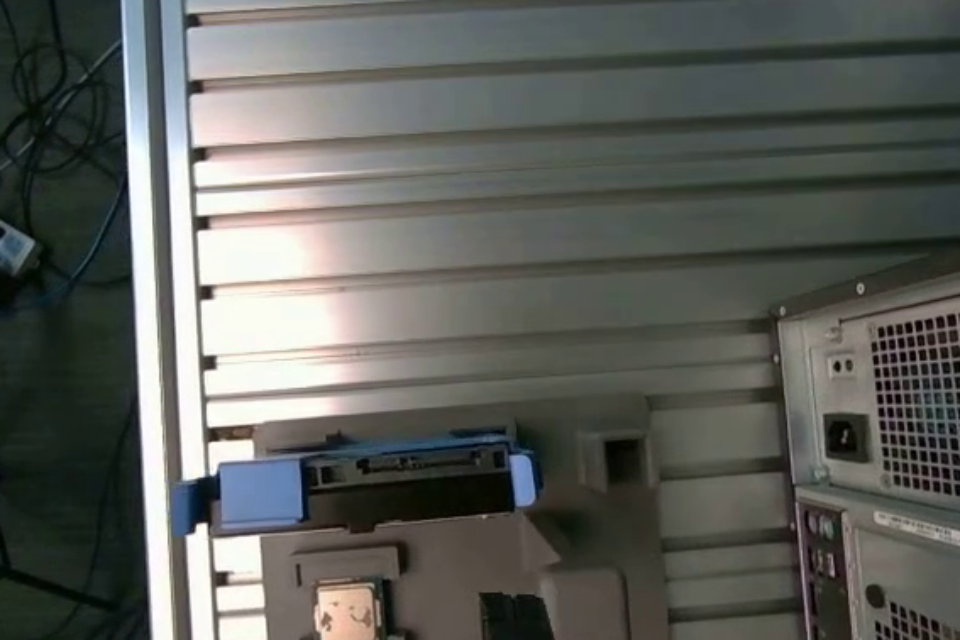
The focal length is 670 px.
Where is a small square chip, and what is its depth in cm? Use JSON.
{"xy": [346, 605], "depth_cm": 34.9}
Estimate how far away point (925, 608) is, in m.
0.270
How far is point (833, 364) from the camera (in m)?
0.348
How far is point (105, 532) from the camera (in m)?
1.176
